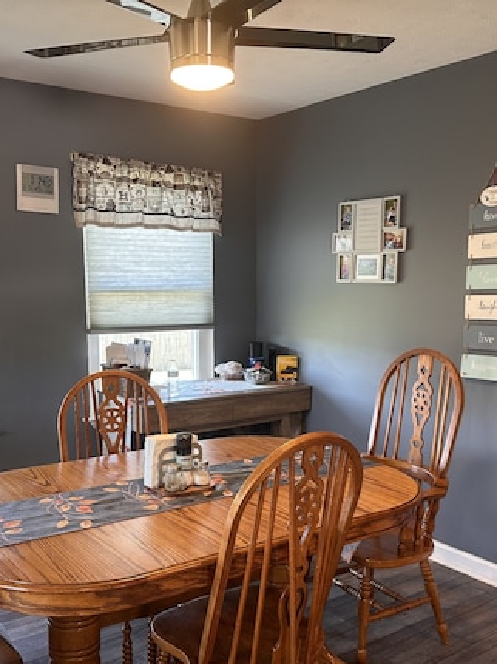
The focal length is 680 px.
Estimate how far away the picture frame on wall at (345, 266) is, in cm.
385.2
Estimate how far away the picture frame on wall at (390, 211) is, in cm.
354.4
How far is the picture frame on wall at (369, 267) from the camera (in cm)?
370.7
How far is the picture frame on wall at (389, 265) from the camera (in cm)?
357.6
